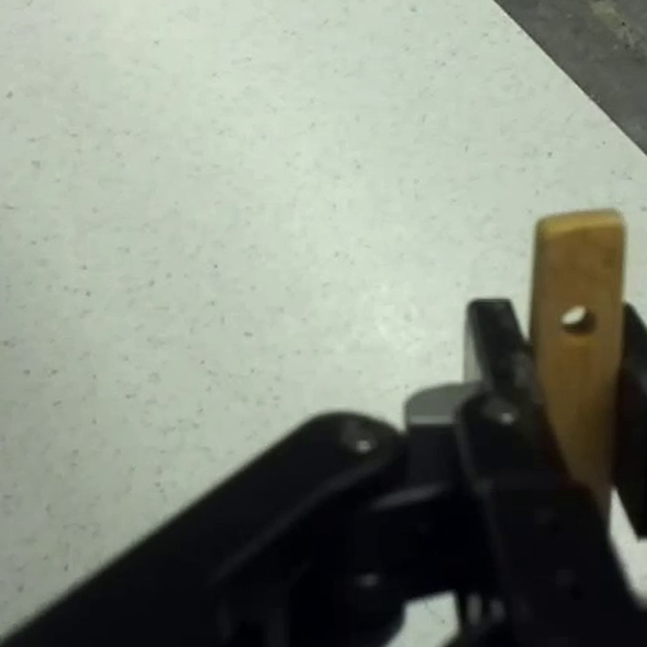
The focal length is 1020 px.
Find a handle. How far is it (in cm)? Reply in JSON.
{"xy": [579, 366], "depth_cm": 14.8}
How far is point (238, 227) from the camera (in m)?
0.427
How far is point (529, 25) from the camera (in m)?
1.651
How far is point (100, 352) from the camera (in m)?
0.397
